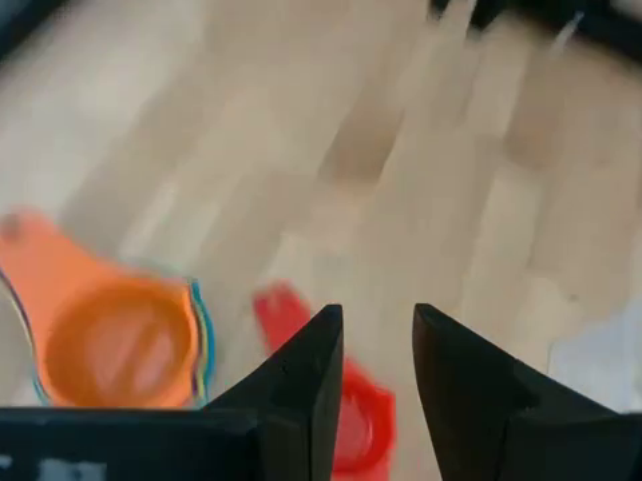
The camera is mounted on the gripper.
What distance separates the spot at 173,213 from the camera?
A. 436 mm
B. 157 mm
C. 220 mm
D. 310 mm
D
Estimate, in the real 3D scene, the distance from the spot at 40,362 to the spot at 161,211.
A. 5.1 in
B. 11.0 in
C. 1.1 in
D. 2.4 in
A
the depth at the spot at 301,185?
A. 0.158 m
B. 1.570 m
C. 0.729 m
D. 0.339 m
D
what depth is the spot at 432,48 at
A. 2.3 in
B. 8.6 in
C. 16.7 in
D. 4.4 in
C
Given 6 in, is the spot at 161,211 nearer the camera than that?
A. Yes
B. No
B
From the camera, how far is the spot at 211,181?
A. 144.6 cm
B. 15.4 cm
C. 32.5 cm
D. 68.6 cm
C
